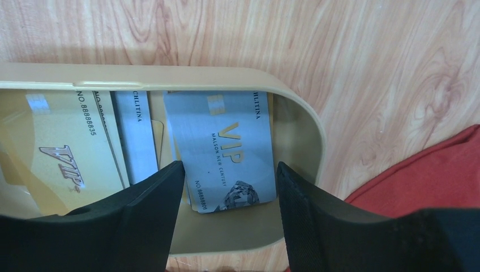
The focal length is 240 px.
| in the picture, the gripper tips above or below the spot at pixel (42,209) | above |
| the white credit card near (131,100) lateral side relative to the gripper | left |
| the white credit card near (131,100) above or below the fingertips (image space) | above |
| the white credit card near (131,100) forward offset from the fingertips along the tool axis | 0.017 metres |
